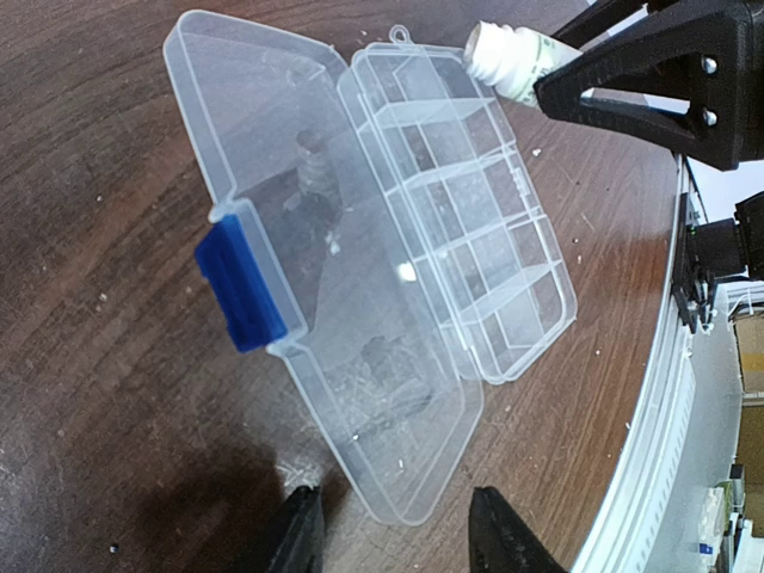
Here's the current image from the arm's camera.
With equal real widths, which would appear wider in the image: the blue latch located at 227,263 or the small white bottle located at 507,59? Format: JSON
=> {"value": "the blue latch"}
Is it wrong to say the blue latch isn't to the left of the small white bottle located at 507,59? Format: JSON
=> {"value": "yes"}
For a person standing opposite the camera and facing it, which side of the blue latch is the small white bottle located at 507,59 on from their point of view, left or right? Format: JSON
=> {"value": "left"}
First claim: the small white bottle located at 507,59 is nearer the camera than the blue latch. Second claim: the blue latch is nearer the camera than the small white bottle located at 507,59. Which is true, the second claim or the first claim? Format: JSON
=> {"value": "the second claim"}
